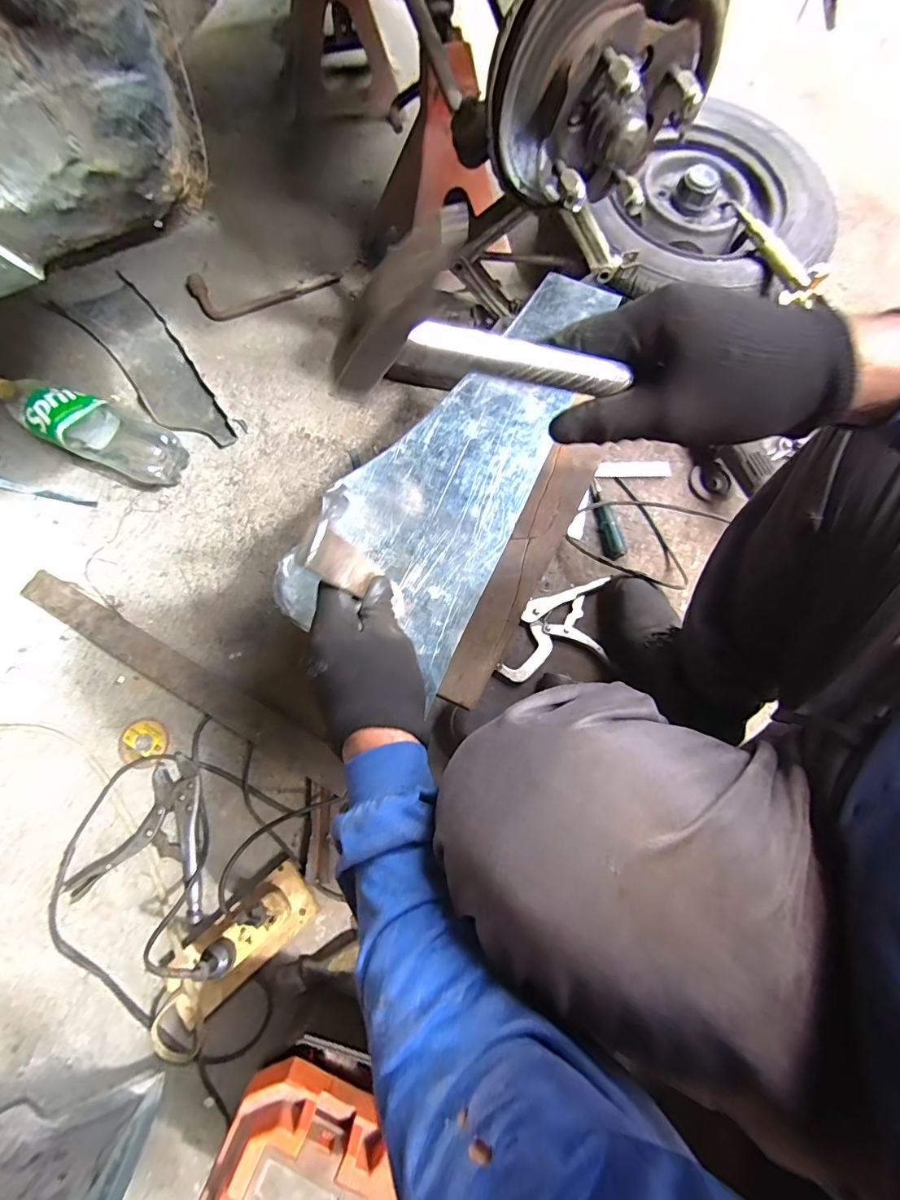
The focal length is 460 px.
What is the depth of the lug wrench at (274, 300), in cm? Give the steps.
Edge pixels: (184, 283), (339, 283)
Actual size across the view ≈ 29.4 cm
Size in the image = 339 − 184 = 155 px
Depth = focal length × actual size / size in the image = 460 × 29.4 / 155 = 87.3 cm
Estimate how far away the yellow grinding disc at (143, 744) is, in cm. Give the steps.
Edge pixels: (117, 742), (169, 742)
Actual size across the view ≈ 7.6 cm
Size in the image = 169 − 117 = 52 px
Depth = focal length × actual size / size in the image = 460 × 7.6 / 52 = 67.2 cm
